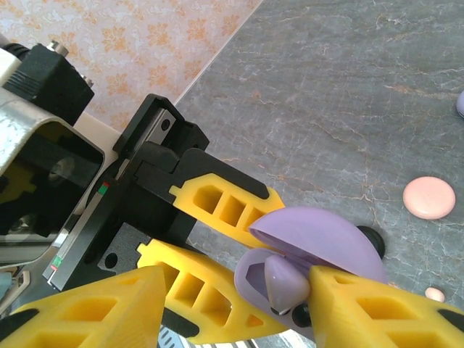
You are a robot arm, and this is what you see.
Question: Suppose the pink disc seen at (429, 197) is pushed on its right side, camera view. Does it slide toward the lilac earbud seen at (287, 286)?
Answer: yes

Question: To help someone find the pink disc, should I tell them to look left of the lilac earbud seen at (287, 286) in the image?
Answer: no

